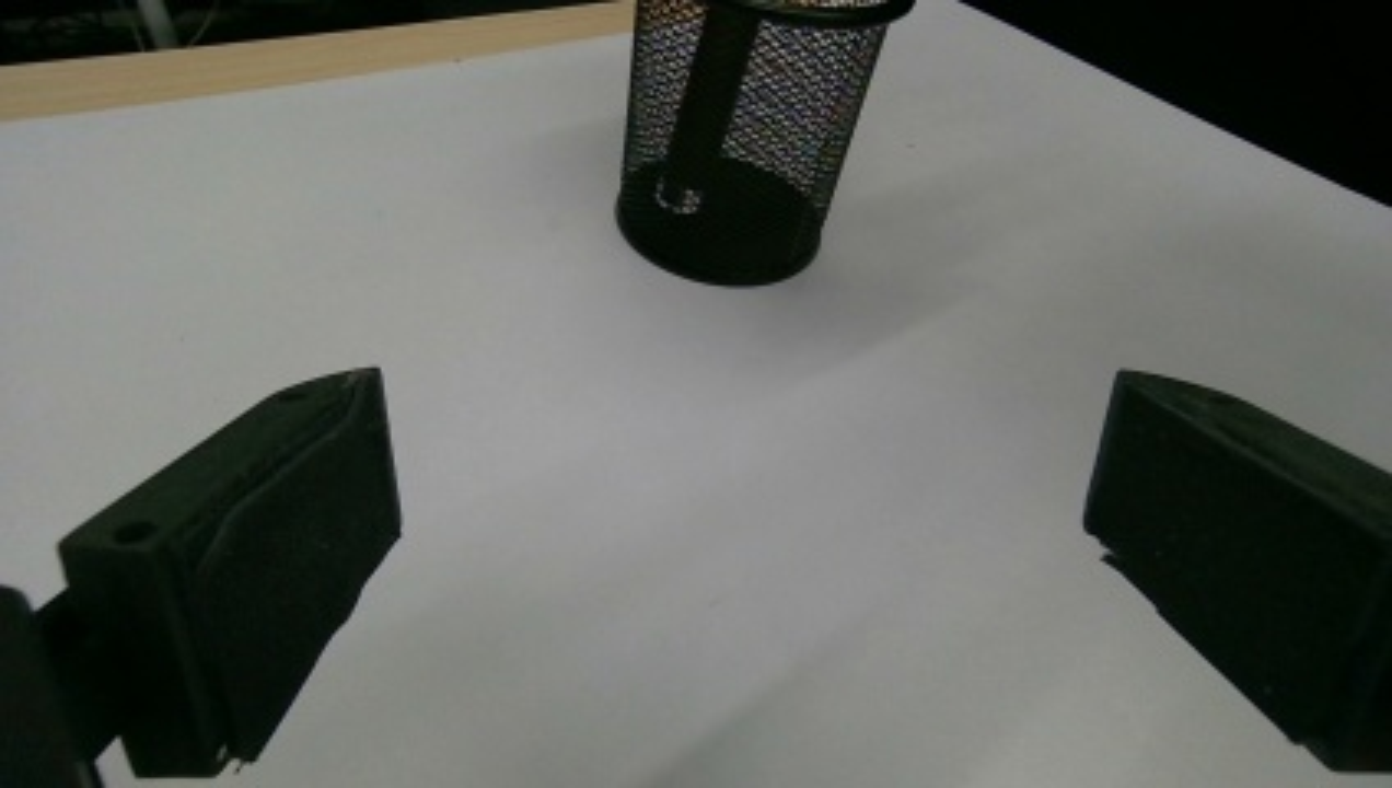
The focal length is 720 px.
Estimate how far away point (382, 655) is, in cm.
15.9
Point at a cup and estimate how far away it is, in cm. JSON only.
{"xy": [746, 139], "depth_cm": 22.3}
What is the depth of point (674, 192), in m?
0.245
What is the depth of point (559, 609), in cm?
17.2
